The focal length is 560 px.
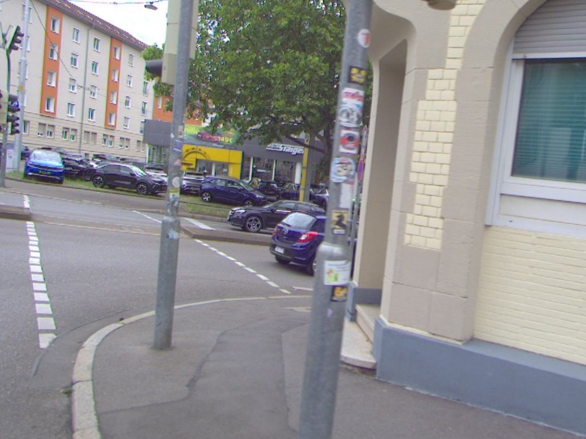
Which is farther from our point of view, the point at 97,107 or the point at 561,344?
the point at 97,107

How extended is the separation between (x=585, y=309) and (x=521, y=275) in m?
0.50

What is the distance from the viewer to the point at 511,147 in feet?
13.0

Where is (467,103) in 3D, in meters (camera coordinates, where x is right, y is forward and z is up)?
(1.27, 3.93, 0.82)

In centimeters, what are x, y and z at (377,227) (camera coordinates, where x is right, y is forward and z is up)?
(88, 574, -8)

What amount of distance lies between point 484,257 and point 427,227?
1.58 feet

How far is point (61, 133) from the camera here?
2667 inches

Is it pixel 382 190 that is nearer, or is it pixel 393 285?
pixel 393 285

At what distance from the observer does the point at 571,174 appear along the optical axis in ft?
12.2

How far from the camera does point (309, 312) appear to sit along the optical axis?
8822mm

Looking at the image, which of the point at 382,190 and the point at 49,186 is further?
the point at 49,186

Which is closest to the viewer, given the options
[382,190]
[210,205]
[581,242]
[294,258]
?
[581,242]

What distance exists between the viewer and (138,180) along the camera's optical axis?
33.8 meters

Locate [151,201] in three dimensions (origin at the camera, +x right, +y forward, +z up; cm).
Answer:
(-741, 3161, 93)

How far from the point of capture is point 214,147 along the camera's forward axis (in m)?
45.2

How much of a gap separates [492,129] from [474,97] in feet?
0.85

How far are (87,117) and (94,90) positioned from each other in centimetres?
360

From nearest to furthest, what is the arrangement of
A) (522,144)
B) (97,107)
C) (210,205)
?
(522,144)
(210,205)
(97,107)

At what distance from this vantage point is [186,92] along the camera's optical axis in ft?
17.0

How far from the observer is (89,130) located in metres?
72.6

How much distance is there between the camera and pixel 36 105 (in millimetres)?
63527

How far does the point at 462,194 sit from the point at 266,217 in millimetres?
19326

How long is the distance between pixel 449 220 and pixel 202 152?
4204 cm
